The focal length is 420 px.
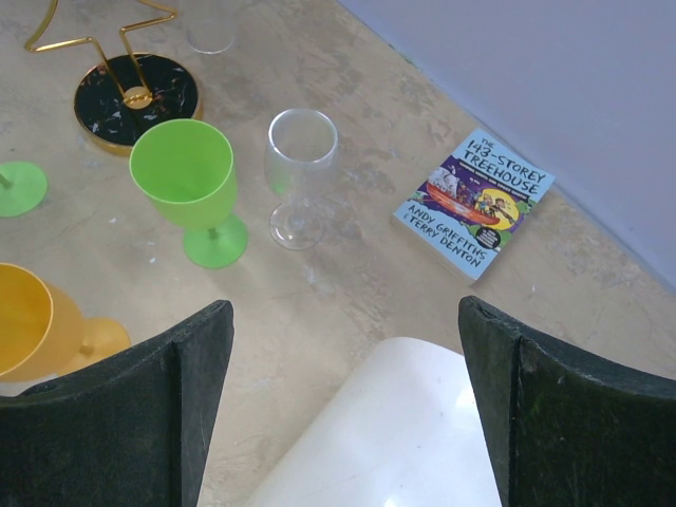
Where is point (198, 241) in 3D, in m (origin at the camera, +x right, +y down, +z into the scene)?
(-0.173, -0.021, 0.487)

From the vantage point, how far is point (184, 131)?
1.195ft

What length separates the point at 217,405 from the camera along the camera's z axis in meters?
0.132

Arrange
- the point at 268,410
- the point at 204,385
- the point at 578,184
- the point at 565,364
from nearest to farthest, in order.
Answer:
the point at 565,364 < the point at 204,385 < the point at 268,410 < the point at 578,184

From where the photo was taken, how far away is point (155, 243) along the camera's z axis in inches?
19.11

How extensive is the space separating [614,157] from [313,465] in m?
0.519

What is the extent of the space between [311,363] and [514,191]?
0.345 metres

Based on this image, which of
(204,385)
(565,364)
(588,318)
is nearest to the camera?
(565,364)

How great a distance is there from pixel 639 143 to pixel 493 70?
0.205 meters

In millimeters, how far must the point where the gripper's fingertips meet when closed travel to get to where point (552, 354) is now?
76

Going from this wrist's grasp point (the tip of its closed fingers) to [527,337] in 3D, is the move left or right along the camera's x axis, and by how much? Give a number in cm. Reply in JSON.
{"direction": "right", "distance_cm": 4.6}

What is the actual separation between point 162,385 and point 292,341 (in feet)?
1.236

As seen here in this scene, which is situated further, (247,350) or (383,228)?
(383,228)

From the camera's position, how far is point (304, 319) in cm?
47.6

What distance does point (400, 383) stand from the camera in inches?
10.16

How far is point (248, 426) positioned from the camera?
16.88 inches

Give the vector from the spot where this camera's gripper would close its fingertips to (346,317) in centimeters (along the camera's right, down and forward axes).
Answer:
(0.3, 5.2, 33.3)

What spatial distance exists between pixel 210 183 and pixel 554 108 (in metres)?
0.442

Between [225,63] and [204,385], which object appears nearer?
[204,385]

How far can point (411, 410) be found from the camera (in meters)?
0.241

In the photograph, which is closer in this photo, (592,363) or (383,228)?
(592,363)

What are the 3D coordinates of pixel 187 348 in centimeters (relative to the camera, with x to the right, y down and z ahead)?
(-4.1, 2.3, 10.9)

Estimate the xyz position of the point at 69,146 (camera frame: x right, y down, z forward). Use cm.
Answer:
(-34.7, -14.2, 51.5)

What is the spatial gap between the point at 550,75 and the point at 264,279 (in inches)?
17.11

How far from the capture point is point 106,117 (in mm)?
514

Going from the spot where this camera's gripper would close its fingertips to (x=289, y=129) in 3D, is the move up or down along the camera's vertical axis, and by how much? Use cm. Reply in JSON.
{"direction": "up", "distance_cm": 12.9}

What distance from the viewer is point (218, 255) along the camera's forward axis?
19.14 inches
